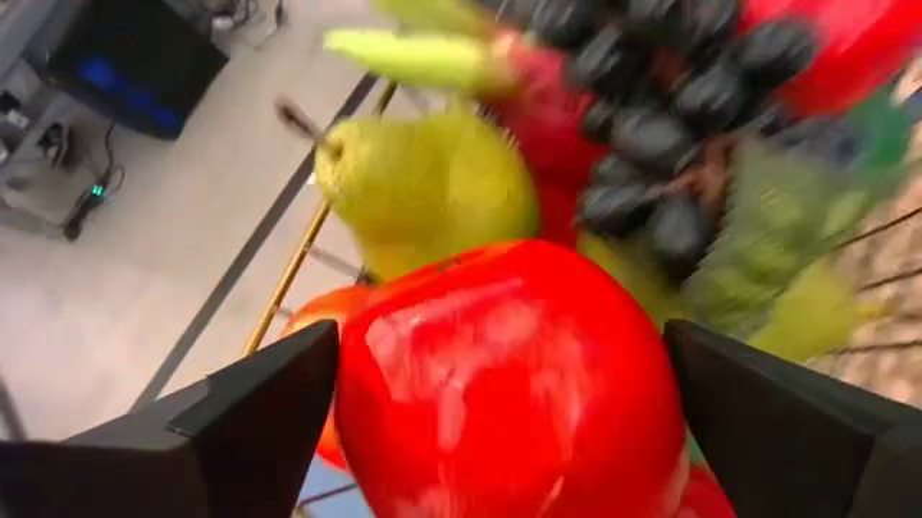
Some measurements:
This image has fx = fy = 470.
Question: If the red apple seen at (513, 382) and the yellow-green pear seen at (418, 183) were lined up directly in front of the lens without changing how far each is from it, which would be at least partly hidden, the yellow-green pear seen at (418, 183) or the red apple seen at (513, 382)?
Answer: The yellow-green pear.

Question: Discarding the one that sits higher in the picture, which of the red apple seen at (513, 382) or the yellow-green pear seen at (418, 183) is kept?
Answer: The red apple.

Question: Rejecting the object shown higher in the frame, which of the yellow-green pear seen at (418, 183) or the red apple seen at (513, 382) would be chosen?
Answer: The red apple.

